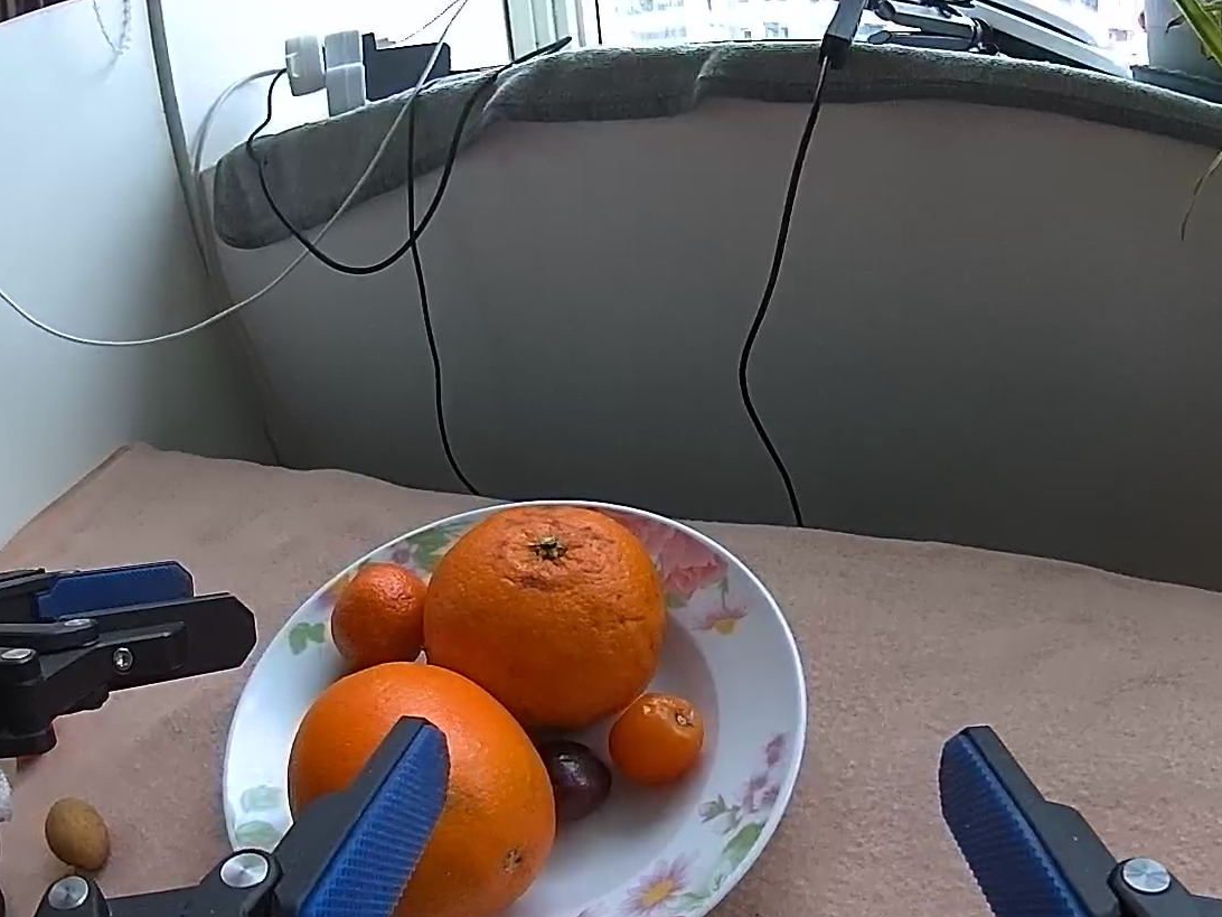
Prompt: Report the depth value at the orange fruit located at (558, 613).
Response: roughly 18.2 cm

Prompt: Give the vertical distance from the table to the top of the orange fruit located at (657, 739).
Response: roughly 2.9 cm

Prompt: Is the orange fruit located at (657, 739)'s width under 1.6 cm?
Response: nope

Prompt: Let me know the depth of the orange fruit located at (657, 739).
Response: roughly 18.2 cm

